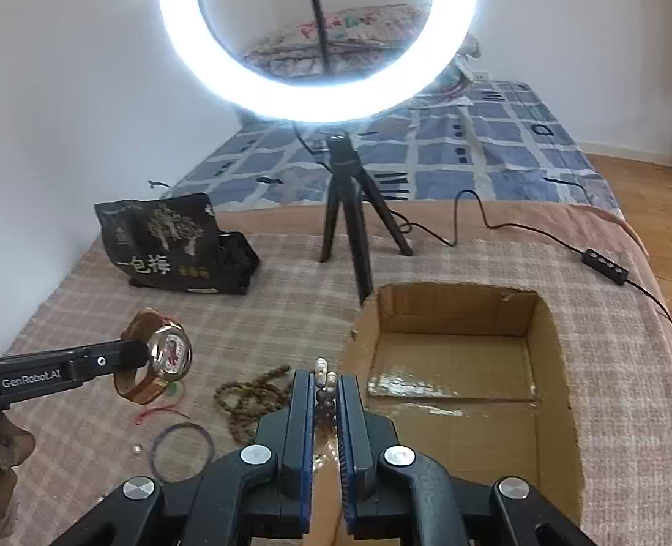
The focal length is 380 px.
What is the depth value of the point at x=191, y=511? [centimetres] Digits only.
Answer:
5.7
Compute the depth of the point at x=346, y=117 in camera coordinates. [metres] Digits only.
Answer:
0.319
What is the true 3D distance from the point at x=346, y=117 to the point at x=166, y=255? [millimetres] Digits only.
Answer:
314
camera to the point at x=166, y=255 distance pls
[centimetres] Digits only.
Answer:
48.2
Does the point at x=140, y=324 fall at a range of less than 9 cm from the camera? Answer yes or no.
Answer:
No.
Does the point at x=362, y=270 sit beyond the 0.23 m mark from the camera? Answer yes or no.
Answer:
Yes.
